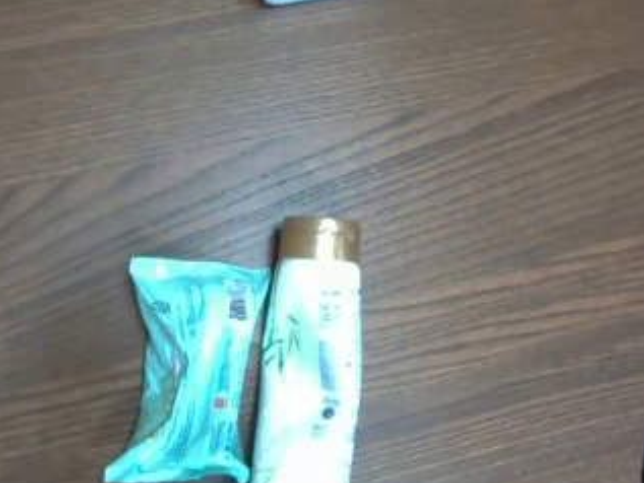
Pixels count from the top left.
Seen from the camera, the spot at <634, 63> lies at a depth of 49.4 centimeters.
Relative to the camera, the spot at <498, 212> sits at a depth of 45.6 centimeters.
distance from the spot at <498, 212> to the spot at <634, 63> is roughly 16.4 centimeters
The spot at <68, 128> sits 40.8 centimeters from the camera.
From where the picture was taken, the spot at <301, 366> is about 37.3 centimeters away.
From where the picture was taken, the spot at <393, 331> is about 43.1 centimeters away.
